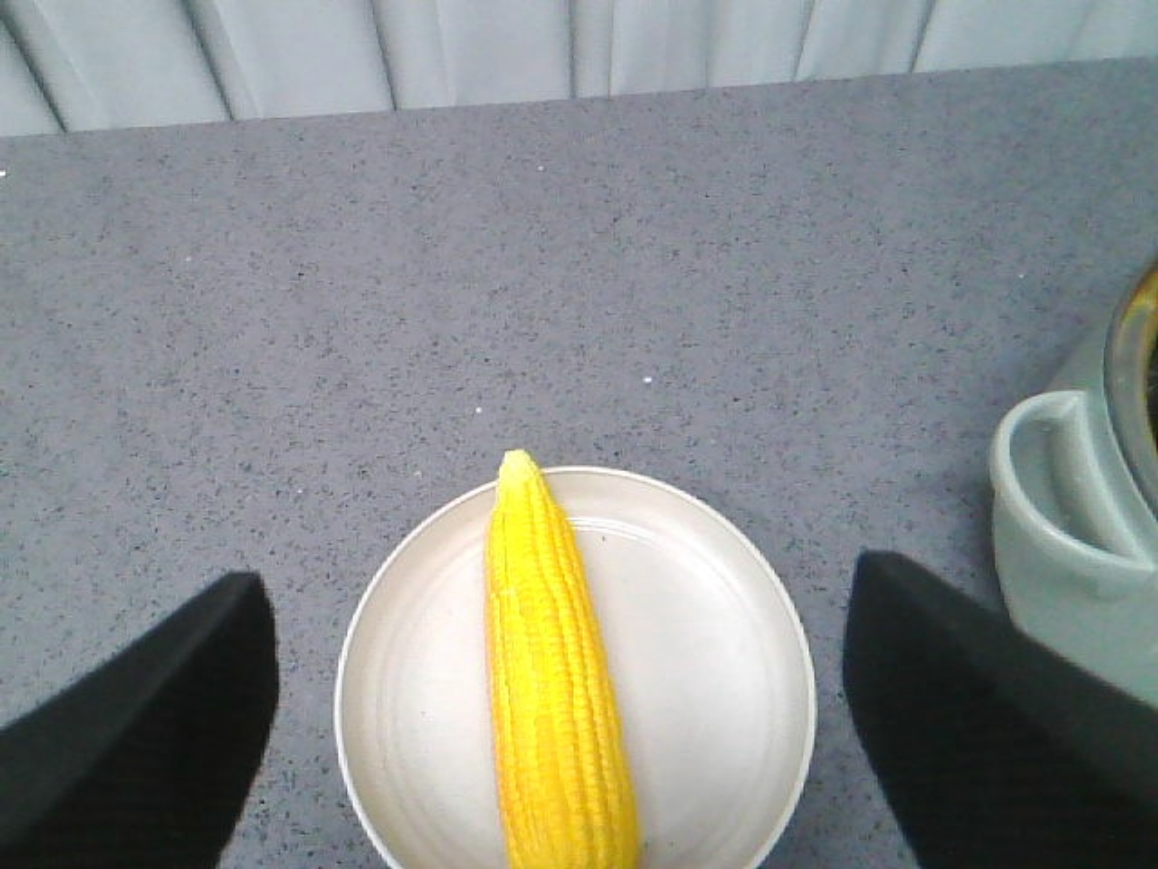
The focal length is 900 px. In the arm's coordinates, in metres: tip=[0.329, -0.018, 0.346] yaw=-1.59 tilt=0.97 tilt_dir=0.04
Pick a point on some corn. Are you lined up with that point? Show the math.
Corn: pixel (561, 759)
Spot straight below the gripper: (593, 852)
Gap right in the image ~ -0.011 m
Gap up in the image ~ 0.030 m
Image right, in the arm's axes = (cos(yaw), sin(yaw)) = (cos(-1.59), sin(-1.59)) = (-0.019, -1.000)
Image up, in the arm's axes = (-sin(yaw), cos(yaw)) = (1.000, -0.019)
Move = gap right * image right + gap up * image up = -0.011 * (-0.019, -1.000) + 0.030 * (1.000, -0.019) = (0.030, 0.010) m
Goal = tip + move = (0.329, -0.018) + (0.030, 0.010) = (0.359, -0.008) m
Distance to move = sqrt(0.030**2 + 0.010**2) = 0.032 m
Lined up (within 0.02 m)? 0.032 >= 0.02, so no
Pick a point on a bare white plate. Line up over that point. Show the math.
Bare white plate: pixel (706, 641)
Spot straight below the gripper: (593, 852)
Gap right in the image ~ 0.050 m
Gap up in the image ~ 0.085 m
Image right, in the arm's axes = (cos(yaw), sin(yaw)) = (cos(-1.59), sin(-1.59)) = (-0.019, -1.000)
Image up, in the arm's axes = (-sin(yaw), cos(yaw)) = (1.000, -0.019)
Move = gap right * image right + gap up * image up = 0.050 * (-0.019, -1.000) + 0.085 * (1.000, -0.019) = (0.084, -0.052) m
Goal = tip + move = (0.329, -0.018) + (0.084, -0.052) = (0.413, -0.070) m
Distance to move = sqrt(0.084**2 + (-0.052)**2) = 0.099 m
Lined up to begin with (within 0.02 m)? 0.099 >= 0.02, so no
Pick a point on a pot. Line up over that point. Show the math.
Pot: pixel (1075, 453)
Spot straight below the gripper: (593, 852)
Gap right in the image ~ 0.170 m
Gap up in the image ~ 0.115 m
Image right, in the arm's axes = (cos(yaw), sin(yaw)) = (cos(-1.59), sin(-1.59)) = (-0.019, -1.000)
Image up, in the arm's axes = (-sin(yaw), cos(yaw)) = (1.000, -0.019)
Move = gap right * image right + gap up * image up = 0.170 * (-0.019, -1.000) + 0.115 * (1.000, -0.019) = (0.112, -0.172) m
Goal = tip + move = (0.329, -0.018) + (0.112, -0.172) = (0.441, -0.190) m
Distance to move = sqrt(0.112**2 + (-0.172)**2) = 0.205 m
Lined up to begin with (within 0.02 m)? 0.205 >= 0.02, so no
